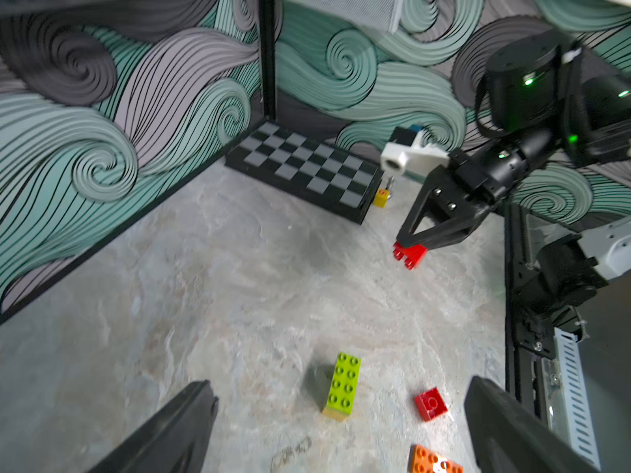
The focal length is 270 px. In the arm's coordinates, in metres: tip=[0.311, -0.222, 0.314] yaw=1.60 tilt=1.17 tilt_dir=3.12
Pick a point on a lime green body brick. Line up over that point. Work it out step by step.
Lime green body brick: at (342, 393)
Where the gripper would land: (307, 453)
Error right in the image ~ 0.039 m
Error up in the image ~ 0.055 m
Image right, in the arm's axes = (cos(yaw), sin(yaw)) = (cos(1.60), sin(1.60)) = (-0.029, 1.000)
Image up, in the arm's axes = (-sin(yaw), cos(yaw)) = (-1.000, -0.029)
Move = error right * image right + error up * image up = 0.039 * (-0.029, 1.000) + 0.055 * (-1.000, -0.029) = (-0.056, 0.037) m
Goal = tip + move = (0.311, -0.222) + (-0.056, 0.037) = (0.255, -0.185) m
Length of the move = sqrt((-0.056)**2 + 0.037**2) = 0.067 m
Already lined up (within 0.02 m)? 0.067 >= 0.02, so no
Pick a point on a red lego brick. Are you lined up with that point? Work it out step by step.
Red lego brick: at (415, 252)
Where the gripper would land: (307, 453)
Error right in the image ~ 0.103 m
Error up in the image ~ 0.158 m
Image right, in the arm's axes = (cos(yaw), sin(yaw)) = (cos(1.60), sin(1.60)) = (-0.029, 1.000)
Image up, in the arm's axes = (-sin(yaw), cos(yaw)) = (-1.000, -0.029)
Move = error right * image right + error up * image up = 0.103 * (-0.029, 1.000) + 0.158 * (-1.000, -0.029) = (-0.161, 0.098) m
Goal = tip + move = (0.311, -0.222) + (-0.161, 0.098) = (0.150, -0.124) m
Length of the move = sqrt((-0.161)**2 + 0.098**2) = 0.188 m
Lined up (within 0.02 m)? 0.188 >= 0.02, so no
